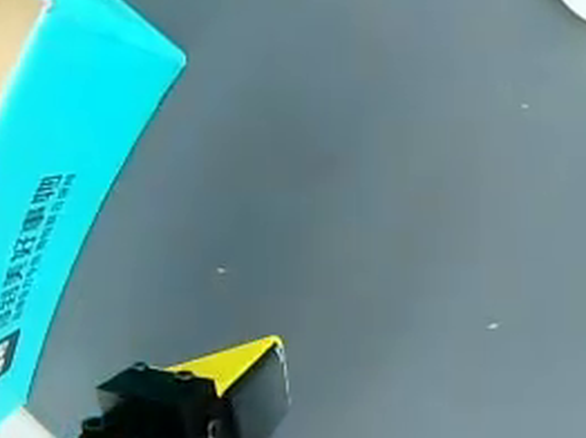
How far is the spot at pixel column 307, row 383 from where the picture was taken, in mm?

316 mm

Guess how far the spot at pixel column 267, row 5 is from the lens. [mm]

277 mm

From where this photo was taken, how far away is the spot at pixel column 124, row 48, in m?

0.222 m

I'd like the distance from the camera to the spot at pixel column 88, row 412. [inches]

14.3 in

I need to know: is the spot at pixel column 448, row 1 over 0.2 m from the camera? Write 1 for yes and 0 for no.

1

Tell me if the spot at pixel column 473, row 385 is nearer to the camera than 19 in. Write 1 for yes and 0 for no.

1

